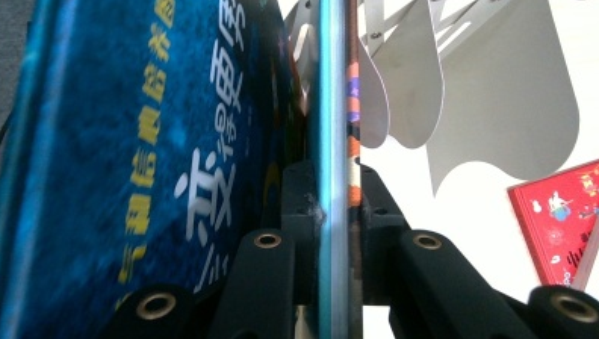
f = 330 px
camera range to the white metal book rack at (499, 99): 272 mm
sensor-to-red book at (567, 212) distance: 371 mm
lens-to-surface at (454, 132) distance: 336 mm
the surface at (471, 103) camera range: 304 mm
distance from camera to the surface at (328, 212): 80 mm
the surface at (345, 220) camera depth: 79 mm
